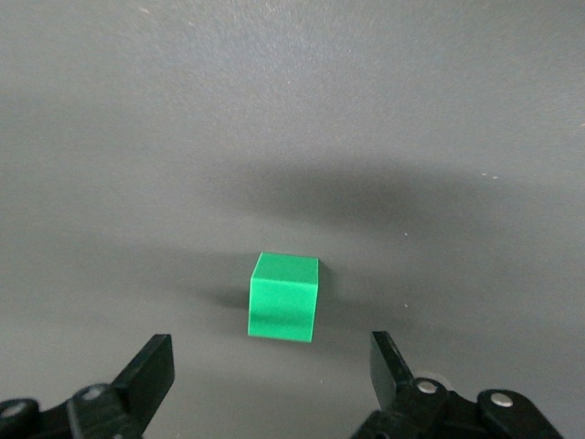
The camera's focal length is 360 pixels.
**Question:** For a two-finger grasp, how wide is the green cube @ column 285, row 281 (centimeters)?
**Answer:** I'd say 3.4 centimeters.

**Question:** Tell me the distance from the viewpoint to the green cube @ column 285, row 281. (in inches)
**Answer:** The green cube @ column 285, row 281 sits about 7.1 inches away.

